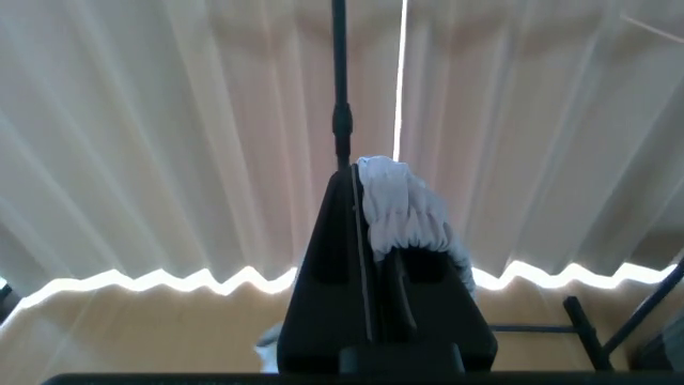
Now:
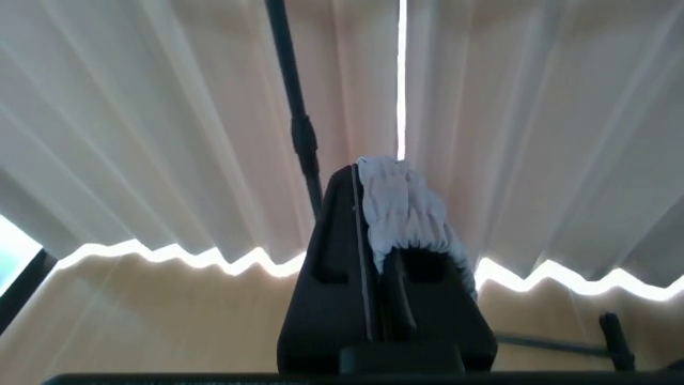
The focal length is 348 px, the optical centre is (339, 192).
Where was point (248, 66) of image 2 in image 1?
[267, 82]
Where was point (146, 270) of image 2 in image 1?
[128, 300]
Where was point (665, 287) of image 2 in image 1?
[611, 275]
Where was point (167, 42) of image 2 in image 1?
[195, 59]
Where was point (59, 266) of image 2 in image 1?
[22, 306]
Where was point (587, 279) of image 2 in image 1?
[550, 274]
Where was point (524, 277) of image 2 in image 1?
[498, 277]
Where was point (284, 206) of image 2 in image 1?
[283, 218]
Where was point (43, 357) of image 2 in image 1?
out of view
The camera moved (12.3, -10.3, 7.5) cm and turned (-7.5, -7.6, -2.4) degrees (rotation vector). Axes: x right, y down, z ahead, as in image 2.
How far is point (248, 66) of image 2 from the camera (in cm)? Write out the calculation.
Same point in image 1: (267, 82)
Lens distortion: small
With the camera's turn undone = (267, 82) rotated by (7.5, 7.6, 2.4) degrees = (317, 30)
Disparity in x = 317 - 248 = 69 px
Pixels from centre = 317 - 339 = -22 px
Depth = (focal length * move right - pixels from centre * move ahead) / disparity = (348 * 12.3 - (-22) * 7.5) / 69 = (4280.4 - (-165)) / 69 = 4445.4 / 69 = 64.4 cm
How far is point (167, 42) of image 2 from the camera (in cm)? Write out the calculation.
Same point in image 1: (195, 59)
Lens distortion: small
With the camera's turn undone = (195, 59) rotated by (7.5, 7.6, 2.4) degrees = (246, 6)
Disparity in x = 246 - 167 = 79 px
Pixels from centre = 246 - 339 = -93 px
Depth = (focal length * move right - pixels from centre * move ahead) / disparity = (348 * 12.3 - (-93) * 7.5) / 79 = (4280.4 - (-697.5)) / 79 = 4977.9 / 79 = 63.0 cm
